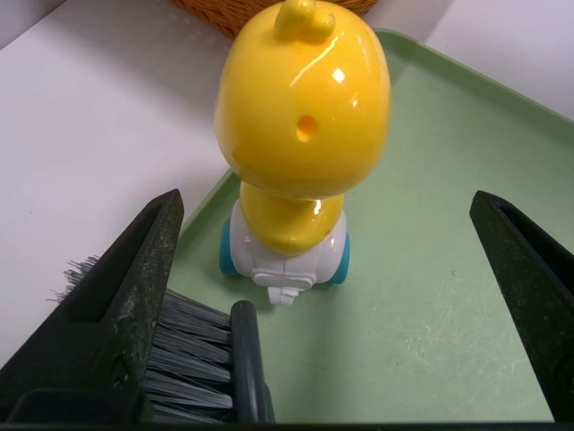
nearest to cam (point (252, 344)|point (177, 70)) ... point (252, 344)
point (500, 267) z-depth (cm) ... 10.3
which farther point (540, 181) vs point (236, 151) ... point (540, 181)
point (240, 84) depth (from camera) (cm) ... 9.4
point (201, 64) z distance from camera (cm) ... 24.1
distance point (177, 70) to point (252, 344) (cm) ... 17.7
